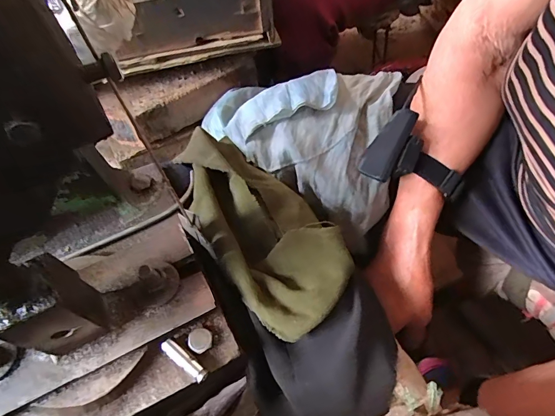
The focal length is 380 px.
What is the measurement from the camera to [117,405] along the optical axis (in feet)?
0.918

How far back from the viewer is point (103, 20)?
10.80 inches

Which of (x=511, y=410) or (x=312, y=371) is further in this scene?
(x=511, y=410)

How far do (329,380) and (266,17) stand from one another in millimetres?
408

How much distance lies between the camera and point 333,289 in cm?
31.1

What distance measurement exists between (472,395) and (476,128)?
268 millimetres

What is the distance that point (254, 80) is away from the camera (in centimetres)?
56.3

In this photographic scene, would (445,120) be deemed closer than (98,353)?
No

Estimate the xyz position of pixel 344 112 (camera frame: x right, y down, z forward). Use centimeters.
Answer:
(7.0, -10.0, 39.6)

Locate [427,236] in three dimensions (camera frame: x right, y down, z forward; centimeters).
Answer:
(14.4, 2.7, 36.0)

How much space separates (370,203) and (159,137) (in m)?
0.303

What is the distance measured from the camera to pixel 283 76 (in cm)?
65.5

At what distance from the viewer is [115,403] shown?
28.0cm

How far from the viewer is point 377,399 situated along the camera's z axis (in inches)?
11.54

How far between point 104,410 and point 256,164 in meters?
0.261

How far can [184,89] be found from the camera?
50.3cm

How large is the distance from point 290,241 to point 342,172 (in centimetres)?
10.1

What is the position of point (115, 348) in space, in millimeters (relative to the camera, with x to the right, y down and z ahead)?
(-122, 106, 282)

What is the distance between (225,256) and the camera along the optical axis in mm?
326

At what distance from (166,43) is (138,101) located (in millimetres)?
84

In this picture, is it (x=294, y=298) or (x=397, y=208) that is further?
(x=397, y=208)
